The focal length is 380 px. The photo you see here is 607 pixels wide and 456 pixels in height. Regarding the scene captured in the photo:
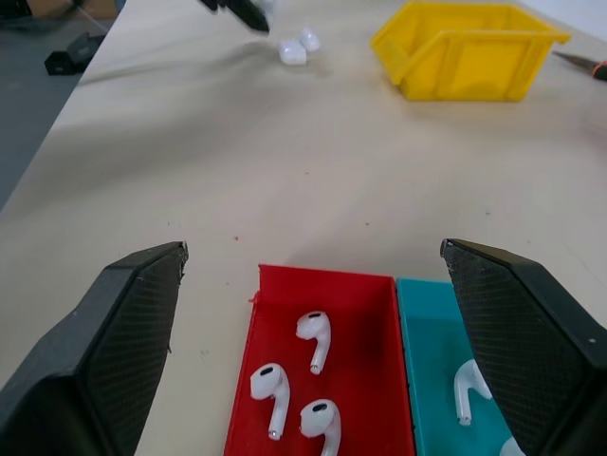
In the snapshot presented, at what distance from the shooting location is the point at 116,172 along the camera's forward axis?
29.9 cm

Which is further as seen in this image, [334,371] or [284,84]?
[284,84]

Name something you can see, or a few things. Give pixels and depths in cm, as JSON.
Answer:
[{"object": "earbuds", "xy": [281, 391], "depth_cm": 17.0}]

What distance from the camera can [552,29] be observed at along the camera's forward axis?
1.227 feet

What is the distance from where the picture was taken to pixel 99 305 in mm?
66

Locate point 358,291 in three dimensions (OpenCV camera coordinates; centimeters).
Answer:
(3.2, 3.4, 19.7)

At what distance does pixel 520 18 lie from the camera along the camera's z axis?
17.22 inches

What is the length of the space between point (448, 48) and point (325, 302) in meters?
0.30

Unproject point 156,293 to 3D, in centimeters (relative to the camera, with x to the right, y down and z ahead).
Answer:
(-3.1, 1.4, 8.2)

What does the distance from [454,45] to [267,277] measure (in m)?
0.31

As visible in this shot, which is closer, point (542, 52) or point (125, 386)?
point (125, 386)

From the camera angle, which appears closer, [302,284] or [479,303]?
[479,303]

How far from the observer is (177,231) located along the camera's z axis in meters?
0.25

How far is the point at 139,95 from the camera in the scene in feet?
1.30

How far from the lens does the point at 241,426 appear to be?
16.7 centimetres

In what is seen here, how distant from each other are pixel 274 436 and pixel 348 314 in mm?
74

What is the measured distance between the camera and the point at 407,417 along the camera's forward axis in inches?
5.70

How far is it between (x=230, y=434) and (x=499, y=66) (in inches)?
16.26
